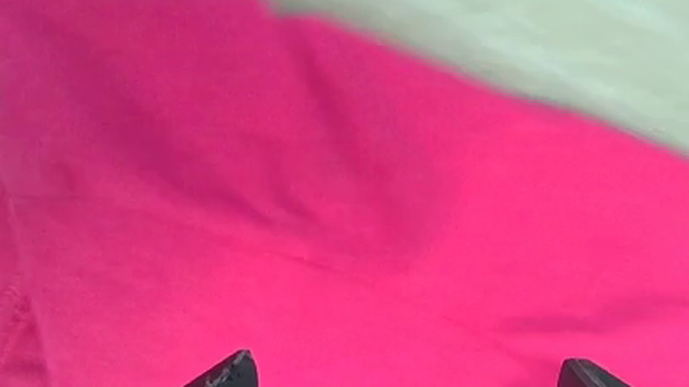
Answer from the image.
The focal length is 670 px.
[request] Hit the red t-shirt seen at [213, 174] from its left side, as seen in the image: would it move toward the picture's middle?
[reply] yes
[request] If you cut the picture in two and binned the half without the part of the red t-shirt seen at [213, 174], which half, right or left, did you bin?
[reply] right
